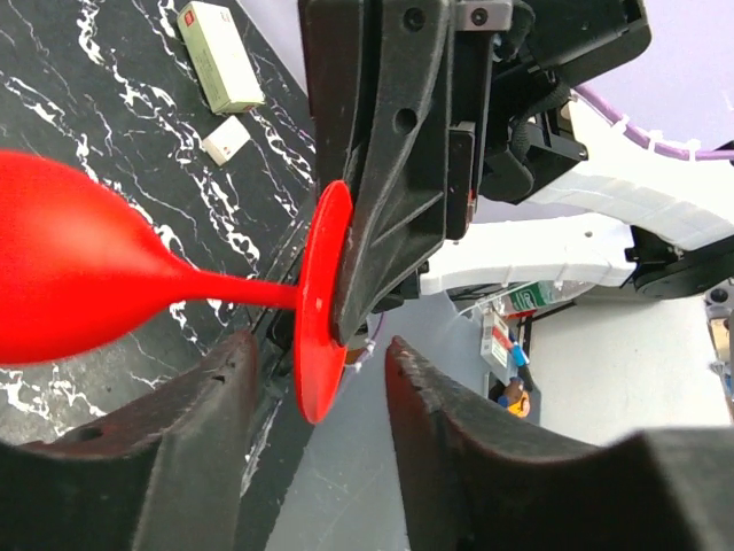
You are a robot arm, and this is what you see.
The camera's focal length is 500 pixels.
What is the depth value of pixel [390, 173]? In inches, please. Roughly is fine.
Close to 7 inches.
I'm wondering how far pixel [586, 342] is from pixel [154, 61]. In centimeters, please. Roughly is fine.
approx 283 centimeters
